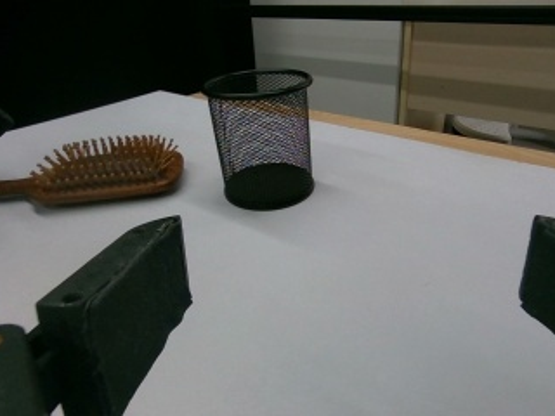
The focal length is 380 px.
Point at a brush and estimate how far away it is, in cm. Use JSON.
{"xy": [127, 167], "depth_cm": 36.2}
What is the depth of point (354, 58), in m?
1.50
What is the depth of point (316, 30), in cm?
152.6
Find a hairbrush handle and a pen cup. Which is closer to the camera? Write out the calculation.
Hairbrush handle: at (18, 189), depth ~ 34.6 cm
Pen cup: at (257, 97), depth ~ 27.5 cm
Comparison: 27.5 < 34.6
Closer: pen cup
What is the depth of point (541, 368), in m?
0.18
